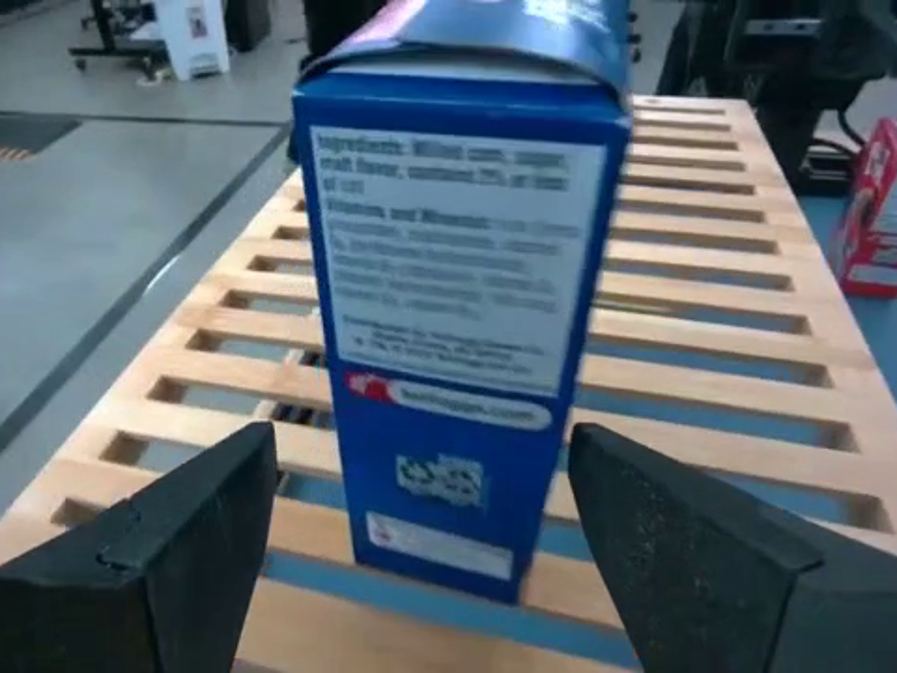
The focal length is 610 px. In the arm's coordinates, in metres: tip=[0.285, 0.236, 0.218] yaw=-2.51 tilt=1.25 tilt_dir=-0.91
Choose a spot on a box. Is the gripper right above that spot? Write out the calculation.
Box: pixel (458, 320)
Where the gripper would land: (436, 605)
Gap right in the picture ≈ 0.008 m
Gap up in the picture ≈ 0.014 m
Picture right, in the arm's axes = (cos(yaw), sin(yaw)) = (cos(-2.51), sin(-2.51)) = (-0.807, -0.590)
Picture up, in the arm's axes = (-sin(yaw), cos(yaw)) = (0.590, -0.807)
Move = gap right × picture right + gap up × picture up = 0.008 × (-0.807, -0.590) + 0.014 × (0.590, -0.807) = (0.002, -0.016) m
New position = tip + move = (0.285, 0.236) + (0.002, -0.016) = (0.287, 0.220) m
Distance to move = √(0.002² + (-0.016)²) = 0.016 m
Lined up (within 0.02 m)? 0.016 < 0.02, so yes
